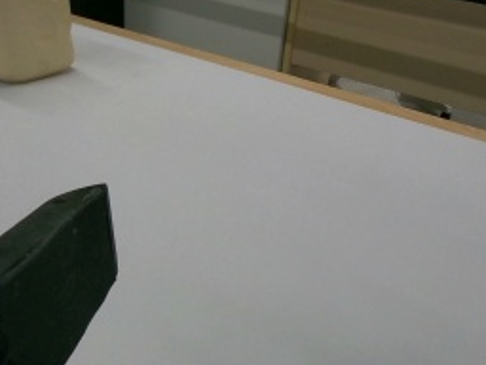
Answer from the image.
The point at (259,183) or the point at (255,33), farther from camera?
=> The point at (255,33).
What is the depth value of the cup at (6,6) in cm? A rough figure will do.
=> 35 centimetres.
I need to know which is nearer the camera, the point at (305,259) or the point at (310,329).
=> The point at (310,329).
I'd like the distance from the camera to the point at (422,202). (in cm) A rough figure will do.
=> 28 centimetres.
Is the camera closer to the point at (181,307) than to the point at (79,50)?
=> Yes.
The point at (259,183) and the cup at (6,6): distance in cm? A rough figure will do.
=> 26 centimetres.
